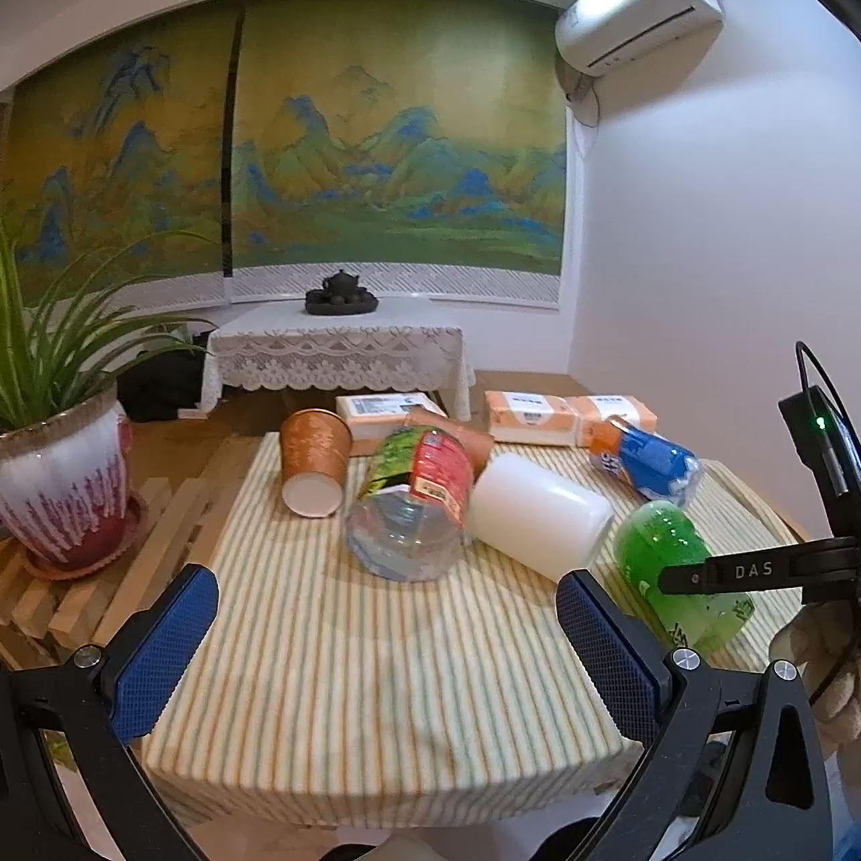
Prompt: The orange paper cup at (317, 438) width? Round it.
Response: My estimate is 6 centimeters.

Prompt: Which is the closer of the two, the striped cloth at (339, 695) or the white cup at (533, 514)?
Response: The striped cloth is nearer the lens.

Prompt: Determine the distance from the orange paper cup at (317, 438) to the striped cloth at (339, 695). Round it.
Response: My estimate is 22 centimeters.

